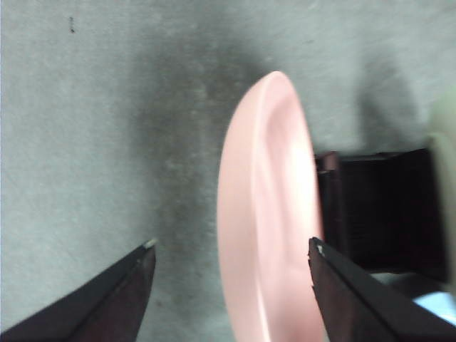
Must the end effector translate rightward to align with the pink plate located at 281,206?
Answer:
Yes.
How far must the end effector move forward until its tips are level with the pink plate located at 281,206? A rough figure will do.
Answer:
13 cm.
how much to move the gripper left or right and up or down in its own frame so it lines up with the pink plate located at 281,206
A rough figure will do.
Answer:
4 cm to the right; 5 cm down.
